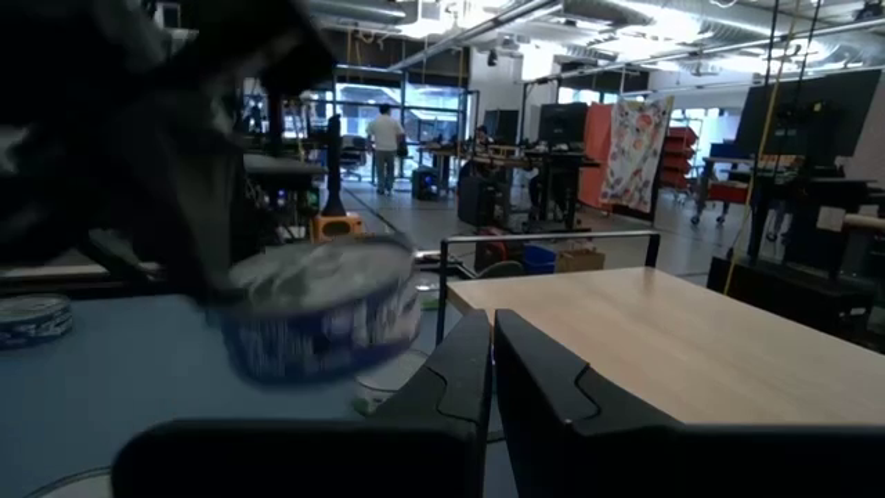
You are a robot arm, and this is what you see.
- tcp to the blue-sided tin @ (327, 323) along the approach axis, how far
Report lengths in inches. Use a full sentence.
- The blue-sided tin @ (327, 323) lies ahead of the gripper tips, along the gripper axis, by 2.2 in.
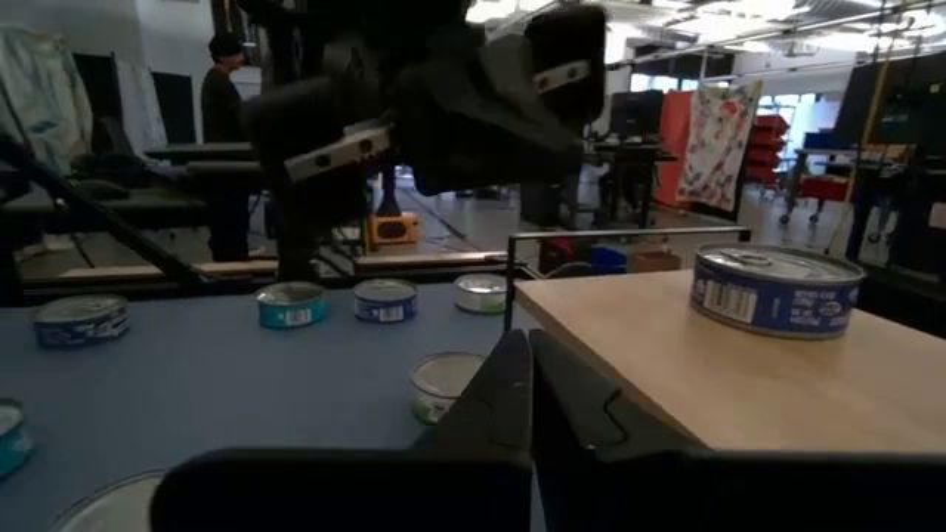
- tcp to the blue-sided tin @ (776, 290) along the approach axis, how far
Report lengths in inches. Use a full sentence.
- The blue-sided tin @ (776, 290) lies ahead of the gripper tips, along the gripper axis, by 5.2 in.
